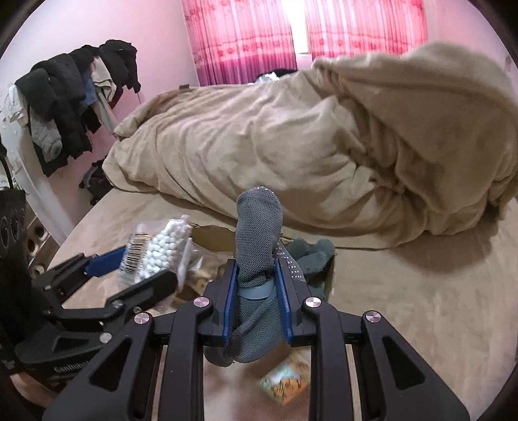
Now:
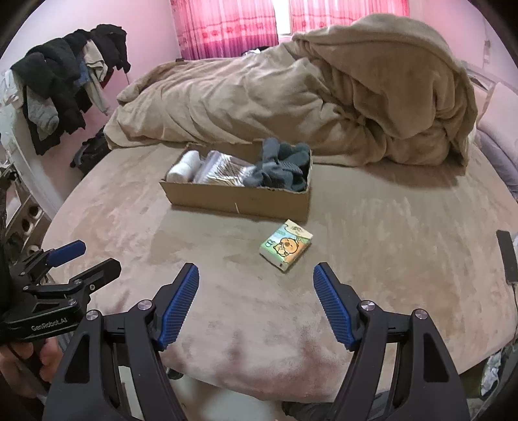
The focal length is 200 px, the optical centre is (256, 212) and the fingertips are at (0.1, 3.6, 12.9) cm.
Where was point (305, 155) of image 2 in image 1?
[322, 257]
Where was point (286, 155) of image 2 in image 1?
[297, 255]
